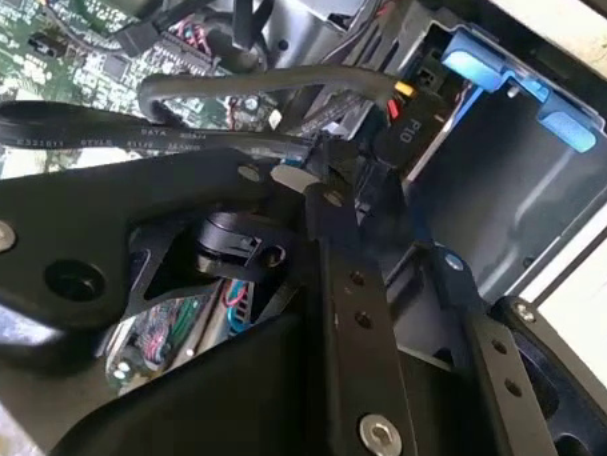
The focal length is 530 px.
Is point x=239, y=426 nearer the camera than point x=12, y=162 is? Answer yes or no. Answer: yes
Compare the depth of point x=430, y=24 and point x=235, y=158; which is closer to the camera? Answer: point x=235, y=158
Taking depth into account, what's the distance between point x=595, y=31 and point x=430, y=24? Answer: roughly 4.0 centimetres
